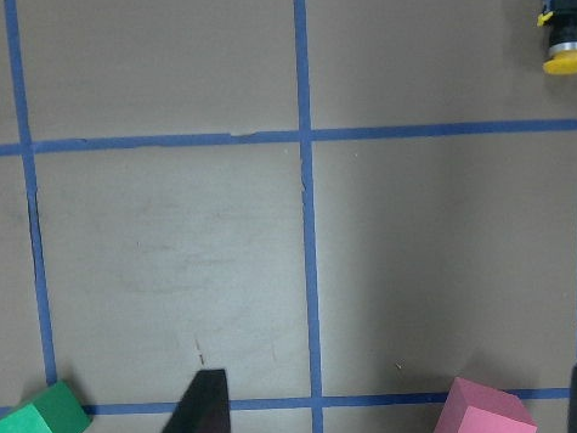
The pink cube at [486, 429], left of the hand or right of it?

right

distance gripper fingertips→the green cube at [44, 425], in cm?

43.2 cm

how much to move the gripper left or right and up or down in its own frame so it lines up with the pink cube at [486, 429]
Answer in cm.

right: 8.5 cm, then down: 17.0 cm

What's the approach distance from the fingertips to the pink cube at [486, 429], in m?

0.265 m

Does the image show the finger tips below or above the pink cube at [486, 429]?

above

